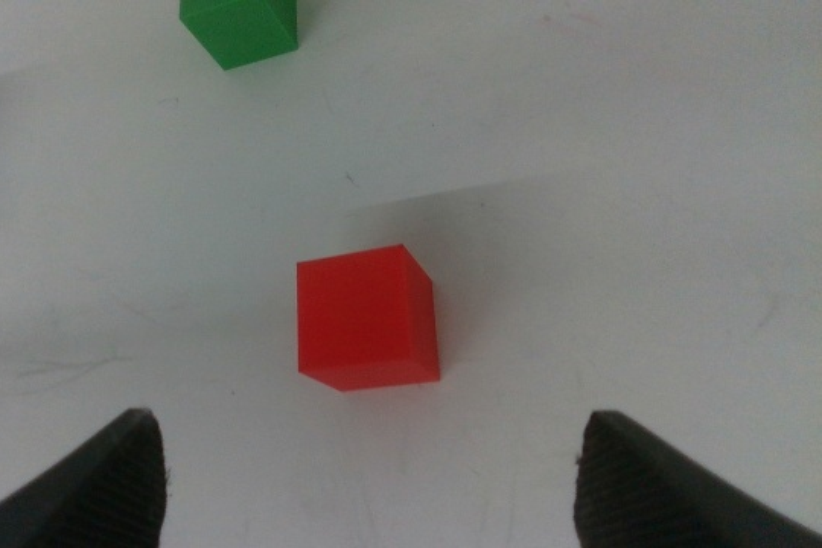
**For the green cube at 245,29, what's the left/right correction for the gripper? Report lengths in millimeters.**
58 mm left

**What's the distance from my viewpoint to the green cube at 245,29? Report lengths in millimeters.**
395 mm

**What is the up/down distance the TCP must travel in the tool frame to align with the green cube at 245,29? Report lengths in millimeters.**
69 mm up

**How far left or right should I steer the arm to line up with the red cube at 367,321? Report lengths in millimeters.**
7 mm right

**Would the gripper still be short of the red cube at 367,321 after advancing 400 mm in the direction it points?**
no

